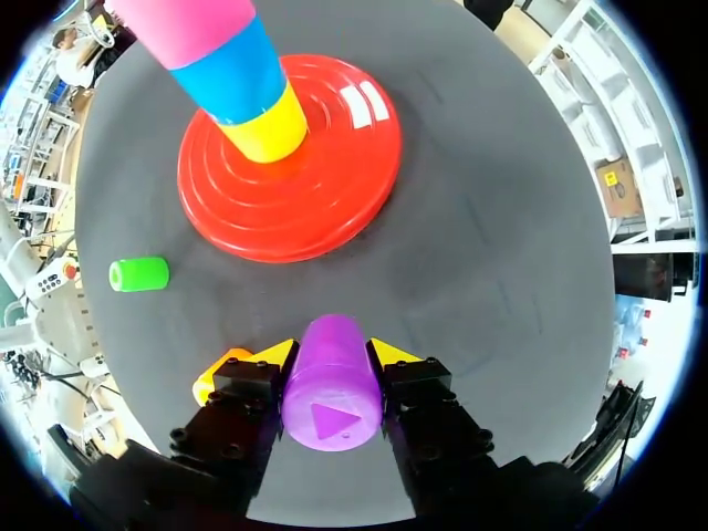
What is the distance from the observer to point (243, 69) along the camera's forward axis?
5.9cm

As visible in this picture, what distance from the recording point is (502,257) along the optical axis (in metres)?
0.146

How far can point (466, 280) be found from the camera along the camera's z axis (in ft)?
0.488

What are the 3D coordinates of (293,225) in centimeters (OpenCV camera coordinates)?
(-2.7, -2.0, 13.4)

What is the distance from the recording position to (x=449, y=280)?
0.149m

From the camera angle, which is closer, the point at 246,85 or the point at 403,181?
the point at 246,85

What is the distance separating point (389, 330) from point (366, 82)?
17.5cm

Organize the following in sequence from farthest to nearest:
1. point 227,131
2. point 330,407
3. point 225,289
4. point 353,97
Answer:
point 225,289
point 353,97
point 227,131
point 330,407

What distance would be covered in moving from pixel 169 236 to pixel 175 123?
121 millimetres

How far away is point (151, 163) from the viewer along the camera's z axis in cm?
16.7

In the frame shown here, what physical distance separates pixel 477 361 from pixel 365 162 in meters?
0.167

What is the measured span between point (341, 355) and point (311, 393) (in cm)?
1.9

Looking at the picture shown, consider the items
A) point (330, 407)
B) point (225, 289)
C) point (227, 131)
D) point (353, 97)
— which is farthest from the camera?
point (225, 289)

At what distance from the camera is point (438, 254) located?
150mm

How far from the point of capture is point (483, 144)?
0.480 feet

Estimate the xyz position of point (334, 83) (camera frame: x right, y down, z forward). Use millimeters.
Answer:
(-4, -124, 132)

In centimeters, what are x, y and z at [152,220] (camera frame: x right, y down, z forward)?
(-17.8, -3.6, 16.6)

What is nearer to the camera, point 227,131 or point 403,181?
point 227,131

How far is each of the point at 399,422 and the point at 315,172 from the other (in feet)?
0.430

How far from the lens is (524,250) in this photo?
0.144 m

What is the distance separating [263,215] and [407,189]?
96mm

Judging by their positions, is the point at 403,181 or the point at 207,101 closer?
the point at 207,101

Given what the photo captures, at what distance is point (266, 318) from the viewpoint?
15.8 cm
